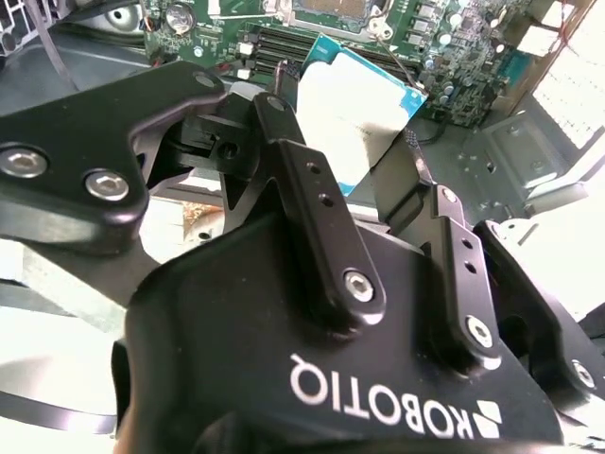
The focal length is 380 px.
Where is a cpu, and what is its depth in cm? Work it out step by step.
Pixel: (364, 105)
Opposite edges: (300, 80), (387, 147)
Apparent size = √((387 - 300)² + (147 - 80)²) = 110 px
Actual size ≈ 4.0 cm
Distance from the camera = focal length × actual size / apparent size = 380 × 4.0 / 110 = 13.8 cm
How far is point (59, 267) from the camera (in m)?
0.059
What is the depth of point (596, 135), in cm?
22.5
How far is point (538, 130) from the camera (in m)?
0.268
